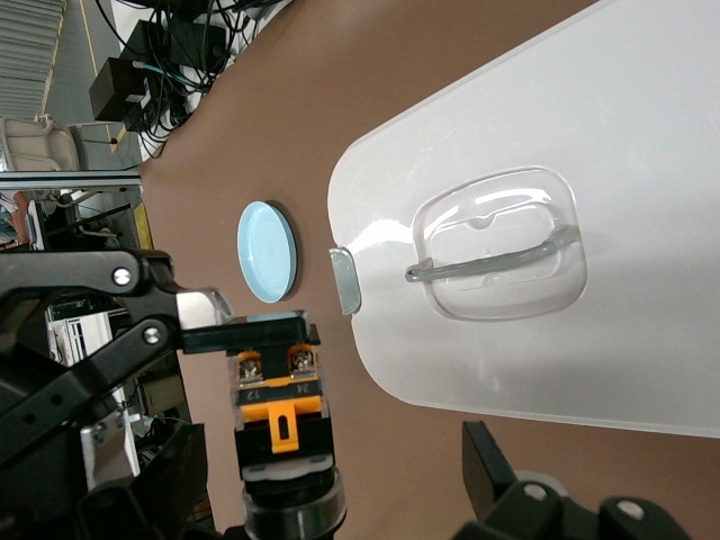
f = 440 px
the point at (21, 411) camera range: 165 mm
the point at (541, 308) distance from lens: 279 mm
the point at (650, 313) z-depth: 233 mm
